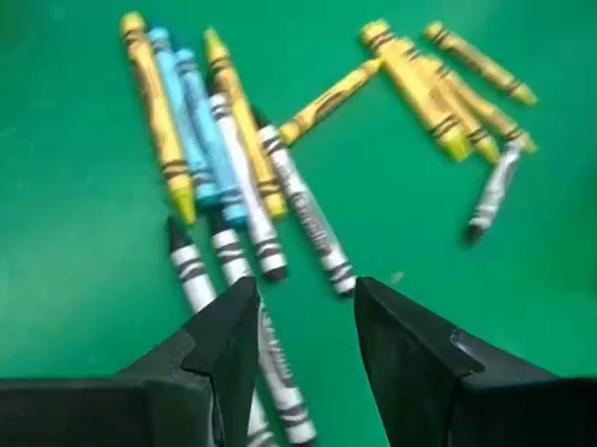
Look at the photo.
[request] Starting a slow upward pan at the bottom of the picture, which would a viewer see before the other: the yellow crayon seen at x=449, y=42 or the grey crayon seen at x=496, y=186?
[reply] The grey crayon
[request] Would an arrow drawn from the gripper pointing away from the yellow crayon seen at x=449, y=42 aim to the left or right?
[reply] Left
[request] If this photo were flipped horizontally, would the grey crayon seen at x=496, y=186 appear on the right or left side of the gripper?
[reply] Left
